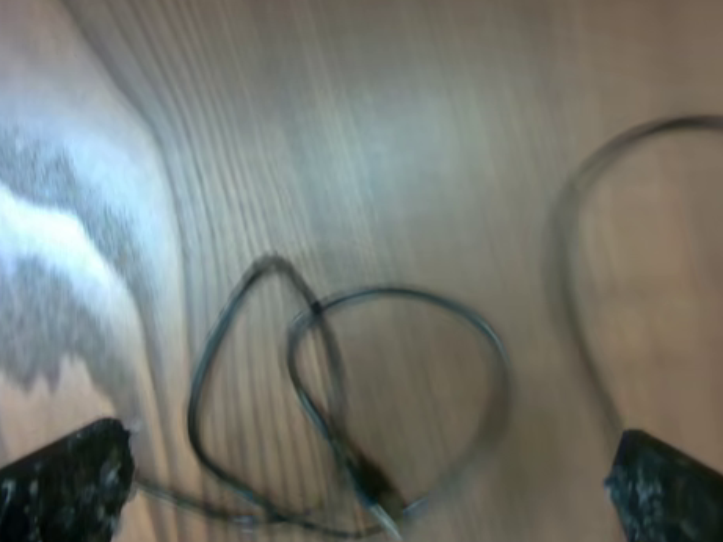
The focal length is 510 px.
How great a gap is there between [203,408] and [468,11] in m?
0.21

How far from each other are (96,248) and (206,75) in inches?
3.60

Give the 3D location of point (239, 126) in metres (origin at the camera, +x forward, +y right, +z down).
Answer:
(0.227, -0.054, -0.064)

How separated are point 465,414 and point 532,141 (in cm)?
12.4

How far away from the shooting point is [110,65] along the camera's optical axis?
0.755 ft

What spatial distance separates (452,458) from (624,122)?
6.54 inches

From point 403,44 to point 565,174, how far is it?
0.298 feet

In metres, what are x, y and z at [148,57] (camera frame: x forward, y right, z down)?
(0.229, -0.095, -0.096)

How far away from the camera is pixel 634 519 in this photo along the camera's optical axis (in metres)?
0.09

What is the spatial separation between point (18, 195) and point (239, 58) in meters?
0.12

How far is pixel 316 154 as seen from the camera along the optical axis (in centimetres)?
22.5

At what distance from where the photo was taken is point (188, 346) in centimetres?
23.0

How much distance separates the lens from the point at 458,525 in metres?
0.22

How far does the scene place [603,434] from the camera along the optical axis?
0.723 feet

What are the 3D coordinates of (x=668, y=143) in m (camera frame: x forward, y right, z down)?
(0.217, 0.135, -0.056)

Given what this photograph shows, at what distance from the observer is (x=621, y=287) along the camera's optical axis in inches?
8.63

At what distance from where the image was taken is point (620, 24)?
0.22 metres

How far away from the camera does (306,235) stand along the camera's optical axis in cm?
22.6
